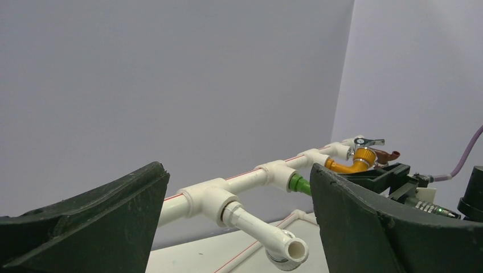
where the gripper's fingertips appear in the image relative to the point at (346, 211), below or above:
above
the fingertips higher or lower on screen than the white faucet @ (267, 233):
higher
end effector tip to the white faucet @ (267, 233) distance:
0.11 m
